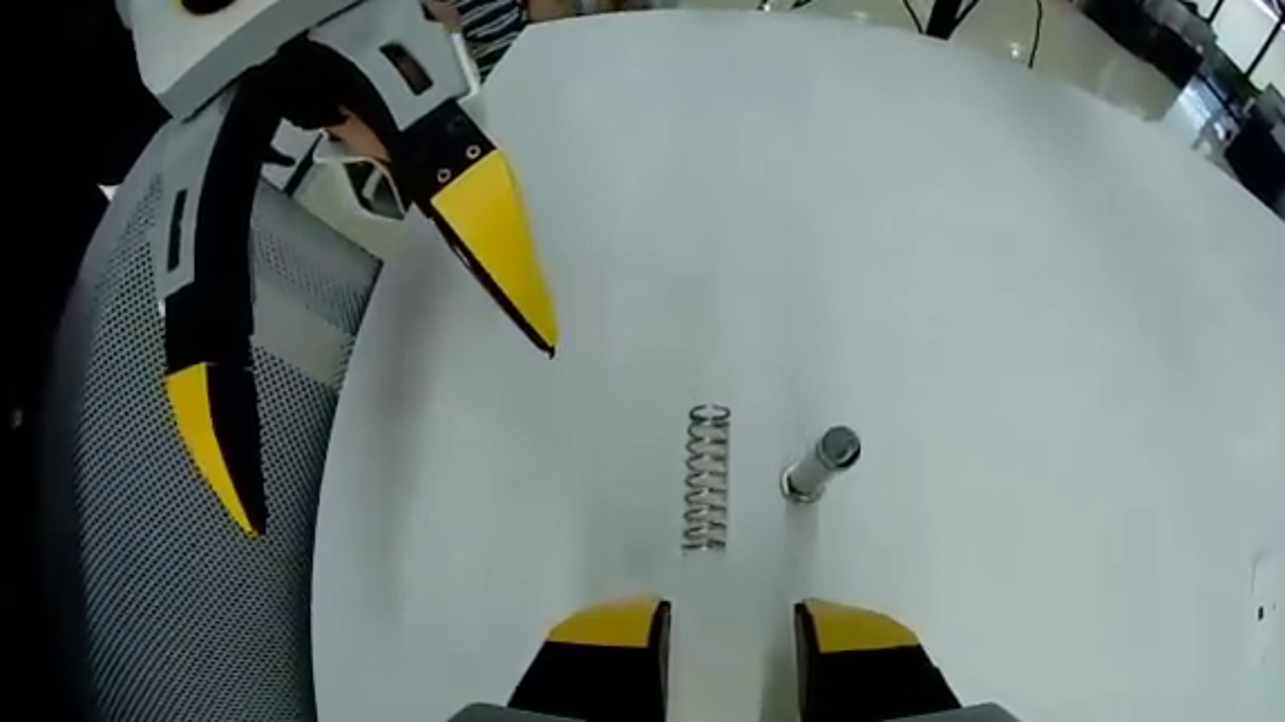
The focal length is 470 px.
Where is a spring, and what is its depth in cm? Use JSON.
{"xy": [707, 434], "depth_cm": 18.1}
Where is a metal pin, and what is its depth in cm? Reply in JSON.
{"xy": [836, 448], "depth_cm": 11.8}
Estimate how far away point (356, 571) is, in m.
0.158
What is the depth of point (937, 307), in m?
0.204
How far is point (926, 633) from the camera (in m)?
0.154
